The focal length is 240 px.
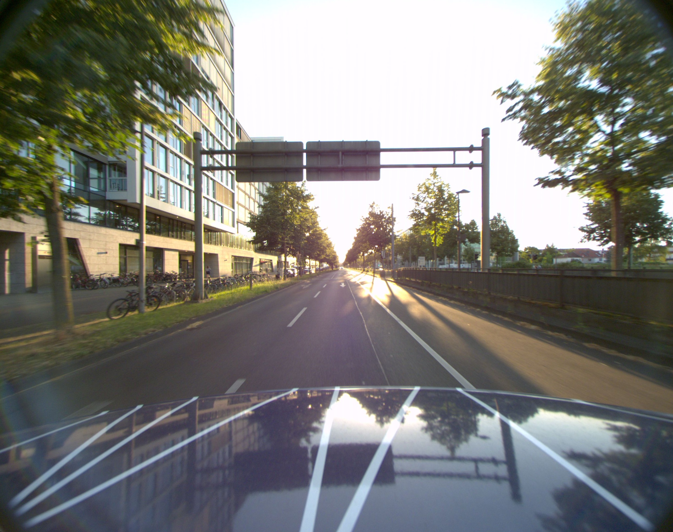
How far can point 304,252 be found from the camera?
3848 cm

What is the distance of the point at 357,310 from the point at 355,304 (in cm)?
128

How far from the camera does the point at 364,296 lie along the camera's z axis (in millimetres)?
12732

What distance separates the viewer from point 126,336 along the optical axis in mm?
5615

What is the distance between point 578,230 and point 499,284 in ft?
100

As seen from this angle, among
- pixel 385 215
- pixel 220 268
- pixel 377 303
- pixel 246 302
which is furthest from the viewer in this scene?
pixel 220 268

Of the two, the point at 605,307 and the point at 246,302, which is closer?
the point at 605,307

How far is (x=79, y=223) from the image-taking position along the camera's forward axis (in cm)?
1727

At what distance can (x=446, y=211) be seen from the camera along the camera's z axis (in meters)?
13.3

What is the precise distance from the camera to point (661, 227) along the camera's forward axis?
2304cm

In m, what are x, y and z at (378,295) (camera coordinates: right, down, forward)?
(2.26, 1.51, 13.13)

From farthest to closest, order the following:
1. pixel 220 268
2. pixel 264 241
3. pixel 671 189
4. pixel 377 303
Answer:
1. pixel 220 268
2. pixel 264 241
3. pixel 377 303
4. pixel 671 189

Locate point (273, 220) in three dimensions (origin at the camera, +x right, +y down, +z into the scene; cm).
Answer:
(-624, -463, 2294)

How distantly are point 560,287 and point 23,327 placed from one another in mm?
15489

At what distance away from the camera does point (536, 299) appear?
6366 millimetres

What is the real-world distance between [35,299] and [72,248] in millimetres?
7896

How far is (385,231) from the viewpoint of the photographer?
1380 inches

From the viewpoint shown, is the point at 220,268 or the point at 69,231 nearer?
the point at 69,231

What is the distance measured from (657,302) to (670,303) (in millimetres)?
177

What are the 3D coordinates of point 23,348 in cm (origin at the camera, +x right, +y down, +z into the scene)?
(-681, 173, 512)

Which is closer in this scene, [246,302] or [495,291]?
[495,291]

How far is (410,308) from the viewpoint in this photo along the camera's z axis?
357 inches

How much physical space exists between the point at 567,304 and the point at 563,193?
9.79 feet
